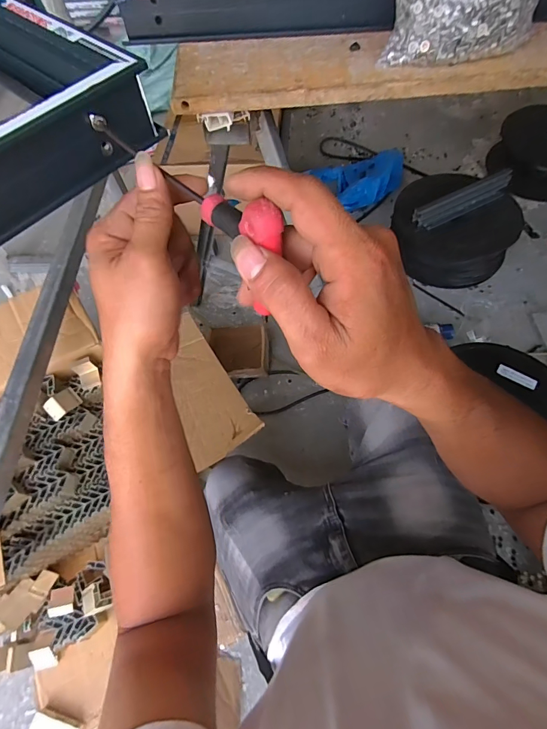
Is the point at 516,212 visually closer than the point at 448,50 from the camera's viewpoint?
No

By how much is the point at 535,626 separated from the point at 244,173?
0.314m

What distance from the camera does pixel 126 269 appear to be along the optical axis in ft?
0.730

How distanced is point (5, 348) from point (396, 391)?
2.747 ft

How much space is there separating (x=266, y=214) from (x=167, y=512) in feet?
0.766

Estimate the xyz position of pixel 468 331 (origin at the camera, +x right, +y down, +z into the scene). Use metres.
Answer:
(0.516, -0.088, 1.003)

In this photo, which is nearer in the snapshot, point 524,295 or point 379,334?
point 379,334

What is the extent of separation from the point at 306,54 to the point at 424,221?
2.260 feet

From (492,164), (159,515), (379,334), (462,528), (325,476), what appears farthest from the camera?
(492,164)

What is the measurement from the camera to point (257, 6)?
1.532 feet

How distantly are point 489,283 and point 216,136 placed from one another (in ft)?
2.948

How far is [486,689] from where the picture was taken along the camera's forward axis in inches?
8.25

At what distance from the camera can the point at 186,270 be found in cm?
26.7

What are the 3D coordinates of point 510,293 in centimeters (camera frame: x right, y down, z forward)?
(65.2, -19.5, 104.4)

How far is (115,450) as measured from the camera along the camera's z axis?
26.8 cm

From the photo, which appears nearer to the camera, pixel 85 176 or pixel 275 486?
pixel 85 176

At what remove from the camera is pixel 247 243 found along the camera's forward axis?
0.605 ft

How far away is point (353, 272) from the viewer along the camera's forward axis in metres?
0.173

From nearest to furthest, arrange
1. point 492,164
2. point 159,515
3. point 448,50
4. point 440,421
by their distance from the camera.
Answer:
point 440,421 → point 159,515 → point 448,50 → point 492,164

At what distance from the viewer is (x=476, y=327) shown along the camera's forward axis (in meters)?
1.004

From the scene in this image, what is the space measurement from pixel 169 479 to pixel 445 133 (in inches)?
58.54

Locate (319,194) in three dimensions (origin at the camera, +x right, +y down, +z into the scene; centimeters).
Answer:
(2.0, -7.6, 17.0)

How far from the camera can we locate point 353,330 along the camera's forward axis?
18.2cm
